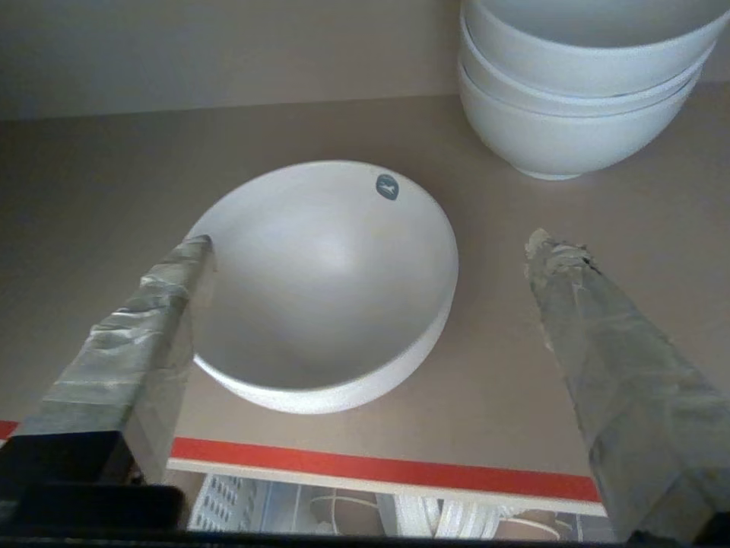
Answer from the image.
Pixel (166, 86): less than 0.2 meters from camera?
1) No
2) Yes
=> 1
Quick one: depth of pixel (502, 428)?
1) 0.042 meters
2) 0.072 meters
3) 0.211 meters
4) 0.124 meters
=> 3
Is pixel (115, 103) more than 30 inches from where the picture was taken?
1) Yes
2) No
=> 2
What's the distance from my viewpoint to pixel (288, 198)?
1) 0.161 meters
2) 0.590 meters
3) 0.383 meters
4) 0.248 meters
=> 4
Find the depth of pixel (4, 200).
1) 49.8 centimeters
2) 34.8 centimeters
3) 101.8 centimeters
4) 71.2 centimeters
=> 2
